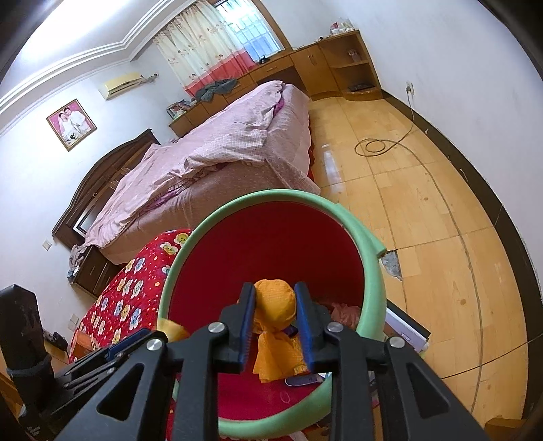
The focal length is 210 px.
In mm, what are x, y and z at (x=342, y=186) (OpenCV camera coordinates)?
(385, -273, 1074)

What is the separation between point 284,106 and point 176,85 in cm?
300.0

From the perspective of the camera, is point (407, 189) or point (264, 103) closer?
point (407, 189)

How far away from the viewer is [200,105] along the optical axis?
8.777 feet

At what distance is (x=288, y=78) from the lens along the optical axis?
2245 mm

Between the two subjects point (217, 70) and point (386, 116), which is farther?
point (217, 70)

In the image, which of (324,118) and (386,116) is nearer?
(386,116)

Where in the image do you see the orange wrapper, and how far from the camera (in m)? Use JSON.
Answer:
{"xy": [274, 302], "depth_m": 0.116}

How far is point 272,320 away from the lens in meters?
0.11

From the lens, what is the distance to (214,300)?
27.9 cm

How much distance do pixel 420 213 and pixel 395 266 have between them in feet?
0.94

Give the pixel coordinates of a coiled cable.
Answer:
(373, 146)

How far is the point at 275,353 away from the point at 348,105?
2405 mm

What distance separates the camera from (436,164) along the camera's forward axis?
820mm

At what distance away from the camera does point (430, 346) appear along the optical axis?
42.4 centimetres

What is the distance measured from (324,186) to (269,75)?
7.319 ft

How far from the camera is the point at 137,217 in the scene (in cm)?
108.6

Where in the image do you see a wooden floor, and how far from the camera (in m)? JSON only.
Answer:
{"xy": [424, 204], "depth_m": 0.741}

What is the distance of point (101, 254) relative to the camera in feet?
4.88

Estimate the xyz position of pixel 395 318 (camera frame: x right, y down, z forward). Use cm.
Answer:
(21.6, 14.4, 29.9)
